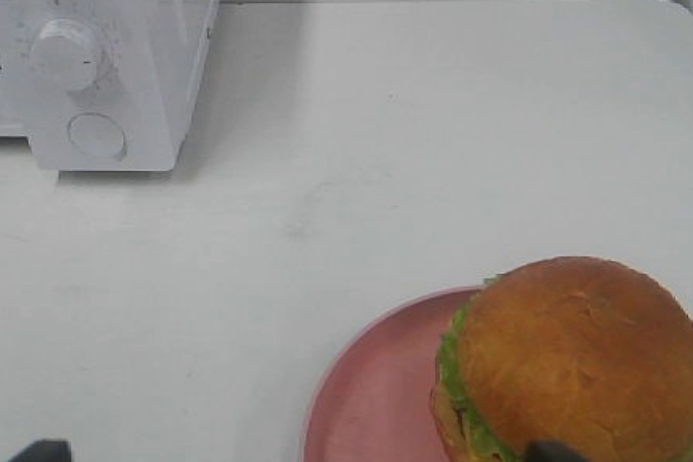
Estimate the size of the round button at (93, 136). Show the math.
Real size ≈ 3.7 cm
Edges: (68, 136), (125, 136)
Size in pixels = 125 - 68 = 57 px
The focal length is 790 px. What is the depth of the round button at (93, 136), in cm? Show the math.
Depth = focal length * real size / size in pixels = 790 * 3.7 / 57 = 51.3 cm
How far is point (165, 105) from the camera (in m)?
0.491
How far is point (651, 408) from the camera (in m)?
0.303
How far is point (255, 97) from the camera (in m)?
0.608
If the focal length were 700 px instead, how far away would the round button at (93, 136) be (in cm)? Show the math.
Depth = focal length * real size / size in pixels = 700 * 3.7 / 57 = 45.4 cm
